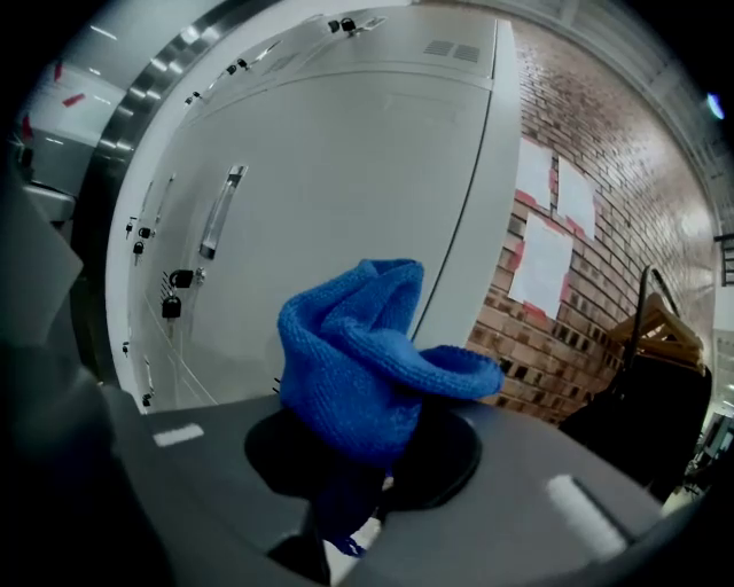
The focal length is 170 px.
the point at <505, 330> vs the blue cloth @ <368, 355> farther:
point at <505, 330>
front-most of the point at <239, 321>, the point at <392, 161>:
point at <392, 161>
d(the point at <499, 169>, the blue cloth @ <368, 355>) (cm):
13.9
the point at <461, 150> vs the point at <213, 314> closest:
point at <461, 150>
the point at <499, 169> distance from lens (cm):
8.5
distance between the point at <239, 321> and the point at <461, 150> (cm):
22.3
